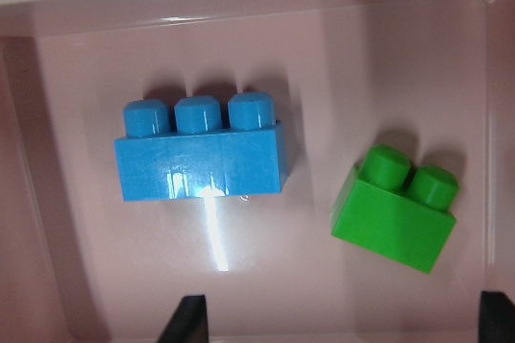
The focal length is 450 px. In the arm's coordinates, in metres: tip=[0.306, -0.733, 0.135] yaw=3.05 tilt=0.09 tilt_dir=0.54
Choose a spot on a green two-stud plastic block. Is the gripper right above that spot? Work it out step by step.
Green two-stud plastic block: at (392, 213)
Where the gripper would land: (342, 216)
Error right in the picture: about 0.028 m
Error up in the picture: about 0.002 m
Picture right, in the arm's axes = (cos(yaw), sin(yaw)) = (cos(3.05), sin(3.05)) = (-0.996, 0.091)
Picture up, in the arm's axes = (-sin(yaw), cos(yaw)) = (-0.091, -0.996)
Move = error right * picture right + error up * picture up = 0.028 * (-0.996, 0.091) + 0.002 * (-0.091, -0.996) = (-0.028, 0.001) m
New position = tip + move = (0.306, -0.733) + (-0.028, 0.001) = (0.278, -0.732) m
Distance to move = sqrt((-0.028)^2 + 0.001^2) = 0.028 m
Lined up (within 0.02 m)? 0.028 >= 0.02, so no
